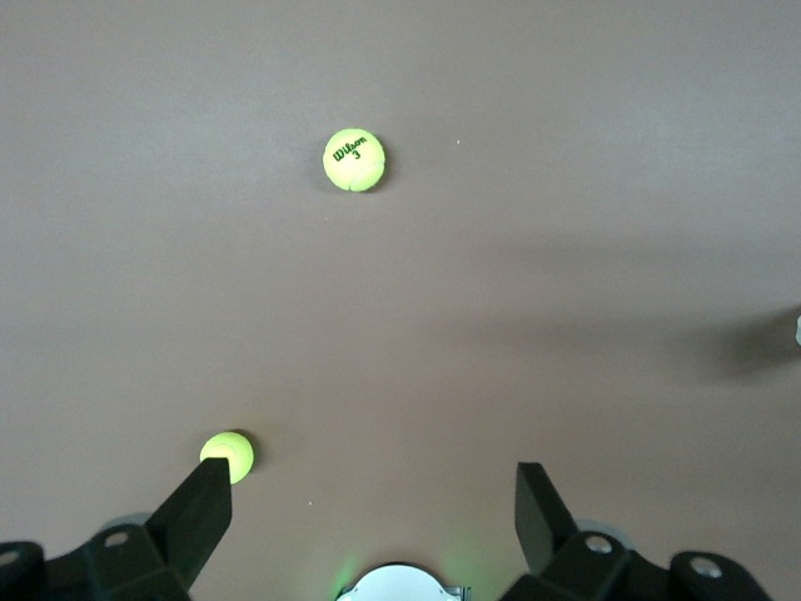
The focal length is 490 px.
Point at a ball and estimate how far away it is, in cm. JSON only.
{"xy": [354, 159], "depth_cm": 52.4}
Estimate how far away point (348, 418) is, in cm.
66.0
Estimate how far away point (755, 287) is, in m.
0.61
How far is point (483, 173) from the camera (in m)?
0.58
